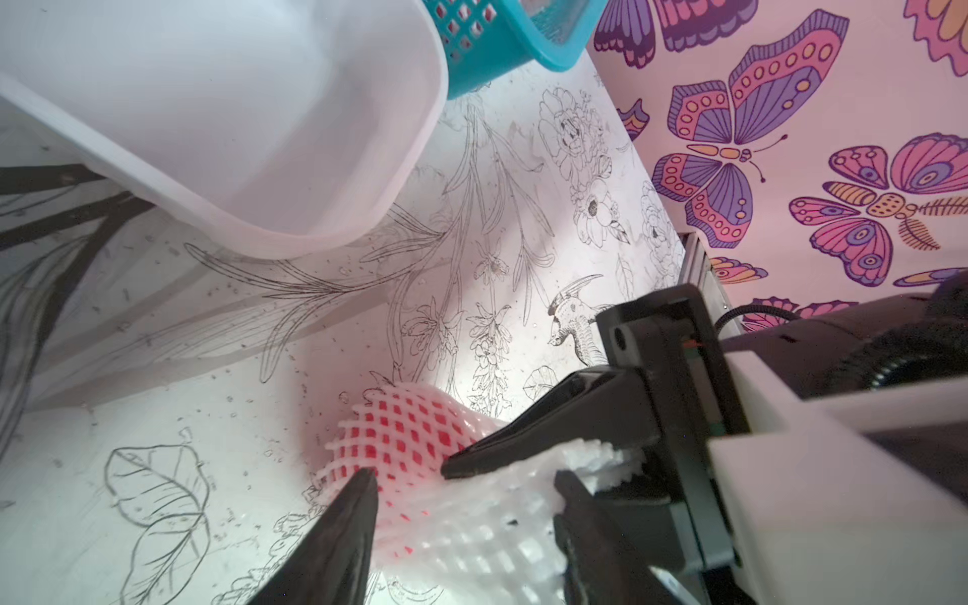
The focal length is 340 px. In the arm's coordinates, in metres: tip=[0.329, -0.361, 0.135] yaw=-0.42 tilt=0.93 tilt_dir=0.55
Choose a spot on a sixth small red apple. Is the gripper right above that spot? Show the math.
Sixth small red apple: at (398, 439)
Spot straight below the gripper: (362, 449)
Gap right in the picture ≈ 0.011 m
Gap up in the picture ≈ 0.004 m
Picture right, in the arm's axes = (cos(yaw), sin(yaw)) = (cos(-0.42), sin(-0.42)) = (0.913, -0.408)
Picture up, in the arm's axes = (-sin(yaw), cos(yaw)) = (0.408, 0.913)
Move = gap right × picture right + gap up × picture up = 0.011 × (0.913, -0.408) + 0.004 × (0.408, 0.913) = (0.012, -0.001) m
New position = tip + move = (0.329, -0.361) + (0.012, -0.001) = (0.341, -0.362) m
Length of the move = √(0.012² + (-0.001)²) = 0.012 m
Lined up (within 0.02 m)? 0.012 < 0.02, so yes
